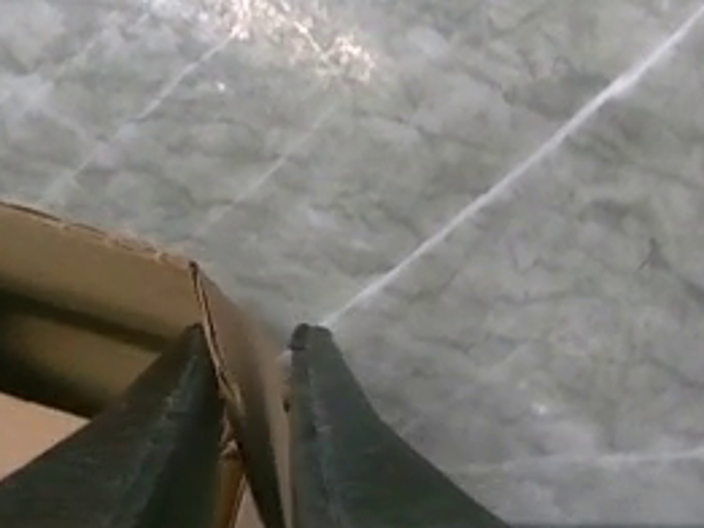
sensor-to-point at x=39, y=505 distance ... 84 millimetres
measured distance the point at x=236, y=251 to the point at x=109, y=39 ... 67 millimetres
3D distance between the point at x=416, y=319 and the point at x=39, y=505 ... 192 millimetres
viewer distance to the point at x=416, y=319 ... 271 millimetres
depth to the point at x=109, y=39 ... 279 millimetres
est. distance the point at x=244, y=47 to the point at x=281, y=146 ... 28 millimetres
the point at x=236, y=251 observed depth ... 276 millimetres
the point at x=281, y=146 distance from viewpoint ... 274 millimetres
